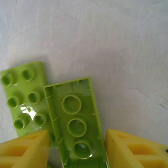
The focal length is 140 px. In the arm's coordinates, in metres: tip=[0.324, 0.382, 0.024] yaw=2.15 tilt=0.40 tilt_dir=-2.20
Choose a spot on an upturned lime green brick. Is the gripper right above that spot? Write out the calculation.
Upturned lime green brick: at (73, 112)
Where the gripper would land: (77, 135)
Gap right in the picture ≈ -0.002 m
Gap up in the picture ≈ 0.017 m
Picture right, in the arm's axes = (cos(yaw), sin(yaw)) = (cos(2.15), sin(2.15)) = (-0.547, 0.837)
Picture up, in the arm's axes = (-sin(yaw), cos(yaw)) = (-0.837, -0.547)
Move = gap right × picture right + gap up × picture up = -0.002 × (-0.547, 0.837) + 0.017 × (-0.837, -0.547) = (-0.013, -0.011) m
Goal = tip + move = (0.324, 0.382) + (-0.013, -0.011) = (0.311, 0.371) m
Distance to move = √((-0.013)² + (-0.011)²) = 0.017 m
Lined up (within 0.02 m)? 0.017 < 0.02, so yes
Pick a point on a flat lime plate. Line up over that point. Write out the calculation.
Flat lime plate: at (23, 95)
Where the gripper would land: (77, 135)
Gap right in the picture ≈ -0.040 m
Gap up in the picture ≈ 0.028 m
Picture right, in the arm's axes = (cos(yaw), sin(yaw)) = (cos(2.15), sin(2.15)) = (-0.547, 0.837)
Picture up, in the arm's axes = (-sin(yaw), cos(yaw)) = (-0.837, -0.547)
Move = gap right × picture right + gap up × picture up = -0.040 × (-0.547, 0.837) + 0.028 × (-0.837, -0.547) = (-0.002, -0.049) m
Goal = tip + move = (0.324, 0.382) + (-0.002, -0.049) = (0.322, 0.333) m
Distance to move = √((-0.002)² + (-0.049)²) = 0.049 m
Lined up already (within 0.02 m)? 0.049 ≥ 0.02, so no
